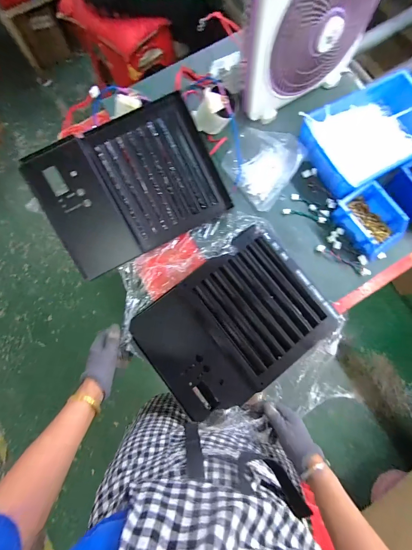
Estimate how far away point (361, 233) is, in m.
0.571
